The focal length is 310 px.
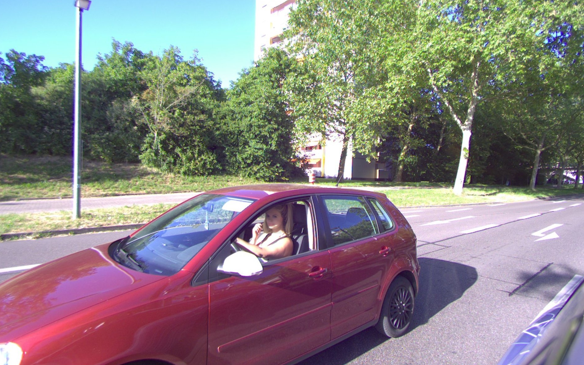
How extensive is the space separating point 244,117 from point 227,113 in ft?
4.48

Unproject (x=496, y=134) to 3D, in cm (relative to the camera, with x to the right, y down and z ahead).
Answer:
(2812, -643, 4285)

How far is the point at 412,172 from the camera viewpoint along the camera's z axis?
38388mm

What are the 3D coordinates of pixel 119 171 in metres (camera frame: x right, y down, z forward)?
(-10.04, -0.62, 17.69)

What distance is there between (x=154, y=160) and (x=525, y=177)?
71614 mm

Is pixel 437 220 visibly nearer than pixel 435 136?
Yes

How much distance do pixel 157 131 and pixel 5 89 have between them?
7.83 meters

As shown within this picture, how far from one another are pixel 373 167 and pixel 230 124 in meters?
32.5

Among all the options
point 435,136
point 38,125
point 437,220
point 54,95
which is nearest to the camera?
point 437,220

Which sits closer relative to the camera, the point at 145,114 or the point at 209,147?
the point at 145,114

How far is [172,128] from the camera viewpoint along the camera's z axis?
64.3 ft

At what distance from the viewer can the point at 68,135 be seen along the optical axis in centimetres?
1747

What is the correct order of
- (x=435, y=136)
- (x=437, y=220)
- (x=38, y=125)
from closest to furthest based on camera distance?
(x=437, y=220) < (x=38, y=125) < (x=435, y=136)

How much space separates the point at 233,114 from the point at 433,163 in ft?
92.0

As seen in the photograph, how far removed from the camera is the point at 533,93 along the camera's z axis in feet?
76.7

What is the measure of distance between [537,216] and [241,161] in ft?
55.3

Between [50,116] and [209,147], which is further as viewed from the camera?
[209,147]

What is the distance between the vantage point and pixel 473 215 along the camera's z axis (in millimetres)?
13492

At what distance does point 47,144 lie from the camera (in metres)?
17.1

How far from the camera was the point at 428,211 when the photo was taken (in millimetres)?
14544

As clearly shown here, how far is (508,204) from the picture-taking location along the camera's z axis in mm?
19002

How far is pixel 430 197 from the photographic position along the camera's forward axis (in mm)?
19362

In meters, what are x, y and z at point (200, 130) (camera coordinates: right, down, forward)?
(-6.26, -3.45, 20.87)
